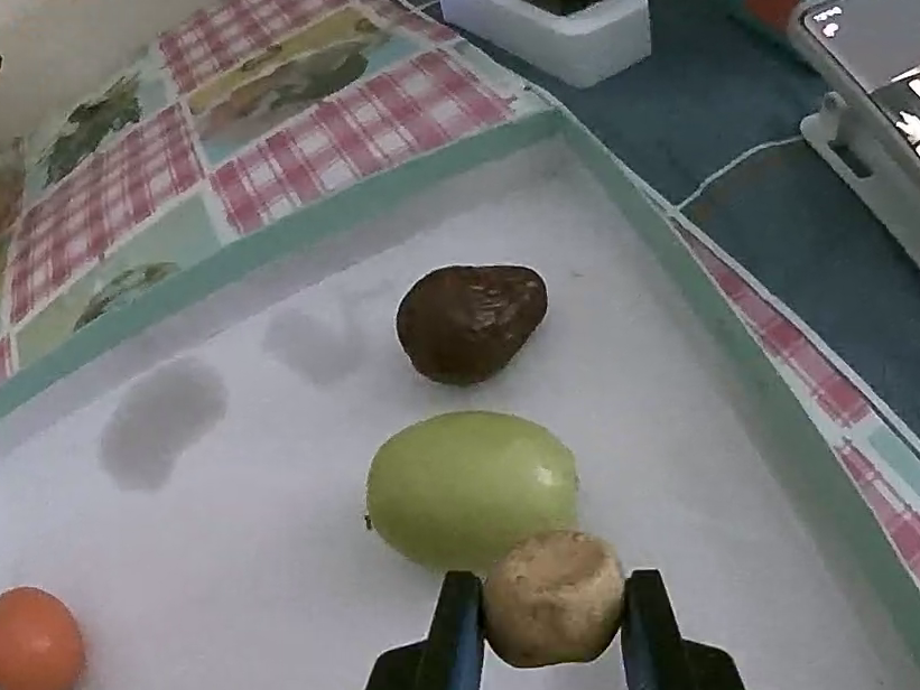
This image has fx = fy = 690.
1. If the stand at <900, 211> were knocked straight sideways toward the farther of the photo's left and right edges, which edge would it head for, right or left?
left
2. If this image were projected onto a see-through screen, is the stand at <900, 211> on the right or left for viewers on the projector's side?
right
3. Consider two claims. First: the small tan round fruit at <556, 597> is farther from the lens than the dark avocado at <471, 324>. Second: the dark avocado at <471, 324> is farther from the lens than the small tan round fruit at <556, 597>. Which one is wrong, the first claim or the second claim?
the first claim
